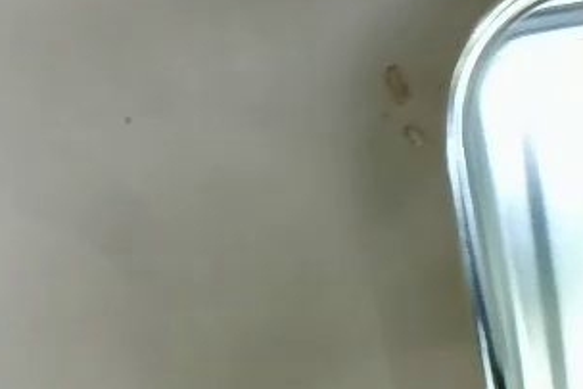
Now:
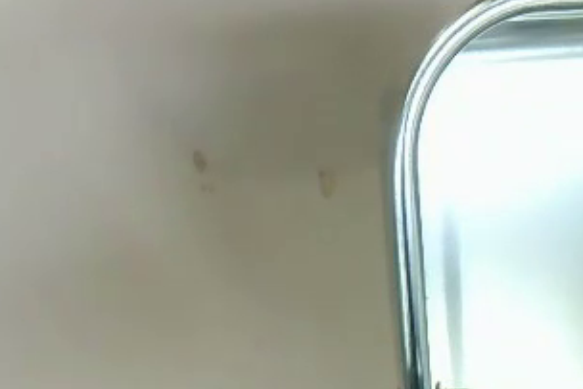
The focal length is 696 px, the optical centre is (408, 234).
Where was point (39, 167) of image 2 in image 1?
[123, 116]
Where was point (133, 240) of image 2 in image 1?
[294, 225]
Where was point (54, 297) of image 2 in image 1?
[170, 325]
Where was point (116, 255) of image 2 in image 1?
[267, 252]
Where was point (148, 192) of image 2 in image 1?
[315, 142]
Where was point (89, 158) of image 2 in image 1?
[206, 91]
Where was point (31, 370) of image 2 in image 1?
out of view
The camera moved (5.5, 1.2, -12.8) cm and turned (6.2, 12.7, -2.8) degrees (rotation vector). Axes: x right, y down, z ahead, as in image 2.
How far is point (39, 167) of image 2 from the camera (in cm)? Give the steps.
Same point in image 1: (123, 116)
Lens distortion: too large to triangulate
Estimated depth ≈ 28.4 cm
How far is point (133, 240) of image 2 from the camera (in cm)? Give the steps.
Same point in image 1: (294, 225)
Lens distortion: too large to triangulate
Estimated depth ≈ 30.2 cm
